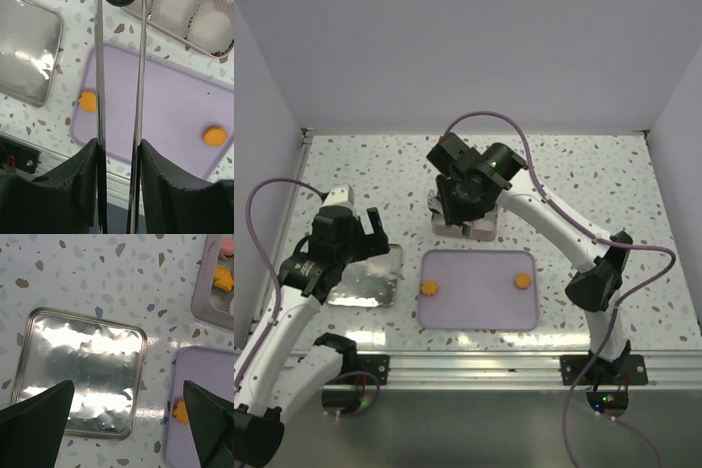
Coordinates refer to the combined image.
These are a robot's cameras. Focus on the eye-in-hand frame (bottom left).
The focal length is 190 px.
### Which way, and how far, should the hand shift sideways to be centered on the lid located at column 81, row 356?
(A) right 0.081m (B) left 0.081m
(B) left 0.081m

